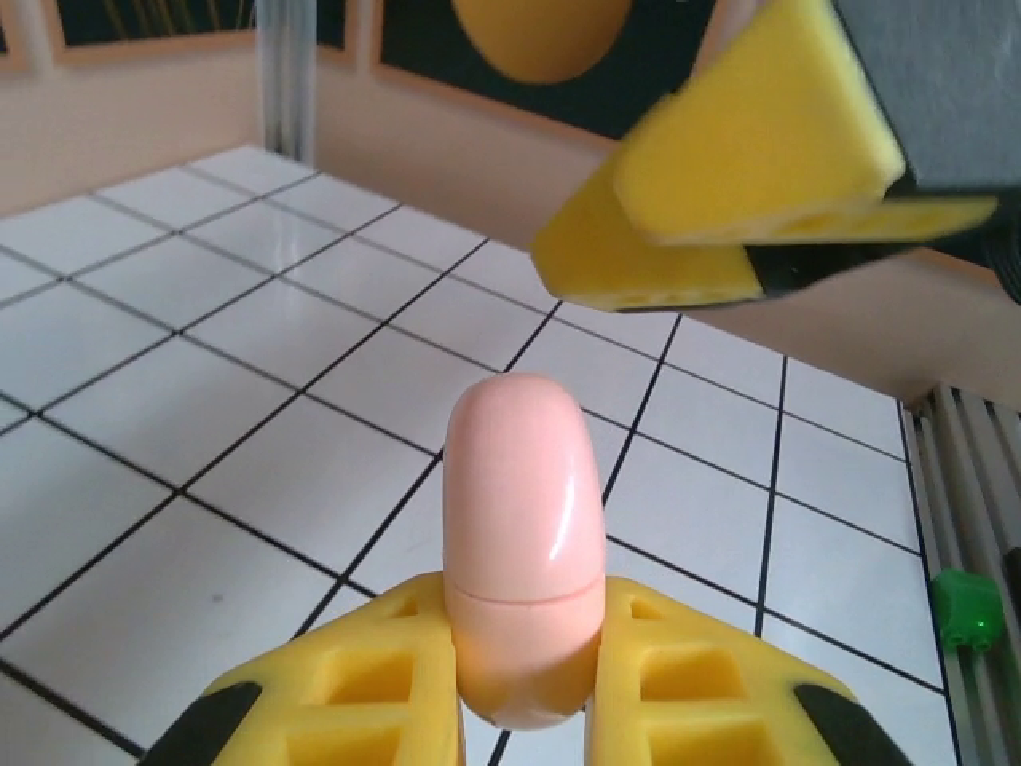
To grasp the charging case, the gripper must open about 2 centimeters.
Lengthwise, the charging case comes in at around 4 centimeters.
From the lens, the charging case is about 7 centimeters away.
